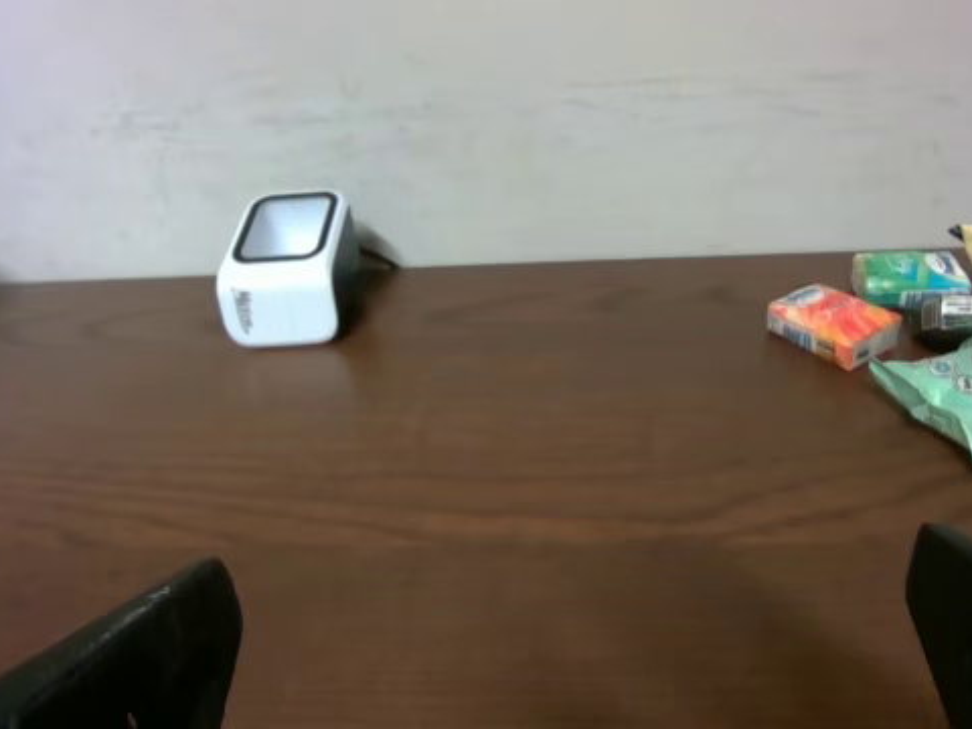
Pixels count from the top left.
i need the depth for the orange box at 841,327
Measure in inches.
Roughly 16.7 in.
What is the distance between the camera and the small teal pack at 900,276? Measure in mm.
Approximately 475 mm.
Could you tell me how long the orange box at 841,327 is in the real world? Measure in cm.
It comes to about 7.9 cm.
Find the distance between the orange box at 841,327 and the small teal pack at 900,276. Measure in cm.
Close to 9.2 cm.
